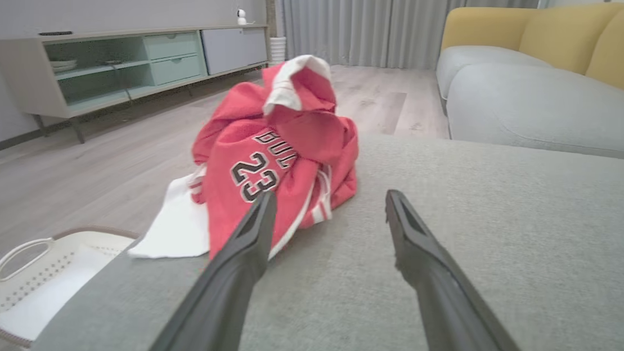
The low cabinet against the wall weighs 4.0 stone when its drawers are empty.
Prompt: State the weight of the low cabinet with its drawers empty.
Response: The low cabinet weighs 4.0 stone with its drawers empty.

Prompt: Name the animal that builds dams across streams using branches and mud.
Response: The beaver

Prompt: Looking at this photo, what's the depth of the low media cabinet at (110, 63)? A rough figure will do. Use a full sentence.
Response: Looking through the camera, the low media cabinet at (110, 63) is about 1.5 m away.

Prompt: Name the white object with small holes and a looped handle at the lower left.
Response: A plastic basket

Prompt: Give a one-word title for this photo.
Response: Indoors

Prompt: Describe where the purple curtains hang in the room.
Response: The curtains are grey, not purple, and they hang at the back of the room.

